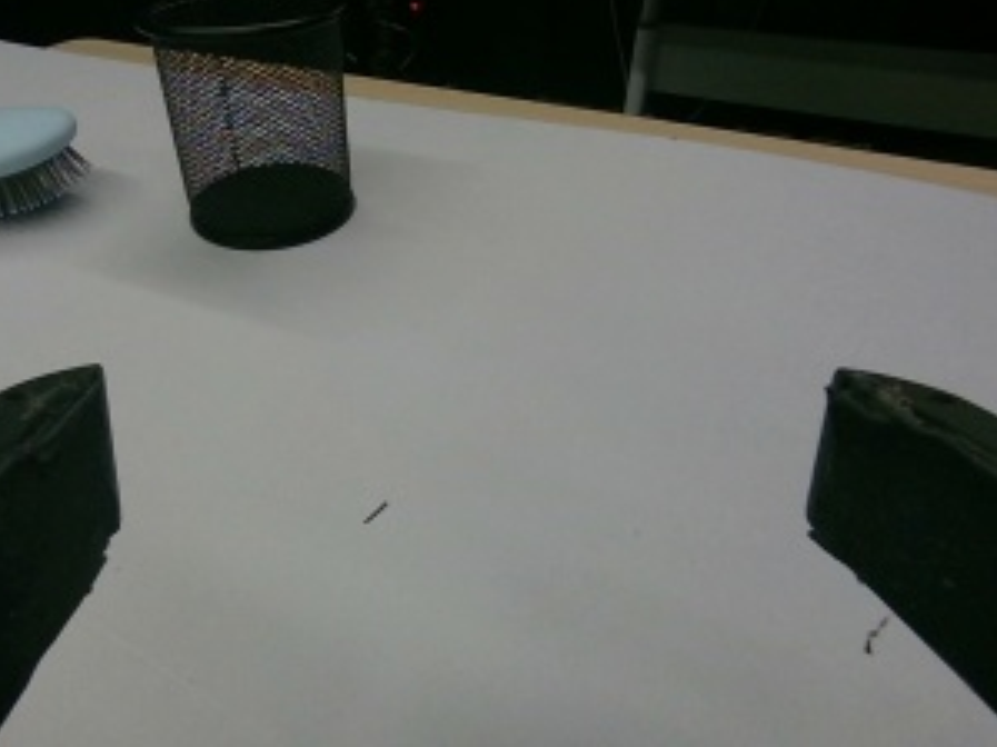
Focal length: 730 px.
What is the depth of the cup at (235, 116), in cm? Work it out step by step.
Actual span: about 7.6 cm
Endpoints: (171, 121), (344, 109)
Apparent span = sqrt((344 - 171)^2 + (121 - 109)^2) = 173 px
Distance from the camera = focal length * actual span / apparent span = 730 * 7.6 / 173 = 32.1 cm
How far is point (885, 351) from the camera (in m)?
0.266
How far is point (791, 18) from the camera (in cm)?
154.4
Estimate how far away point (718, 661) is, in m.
0.175
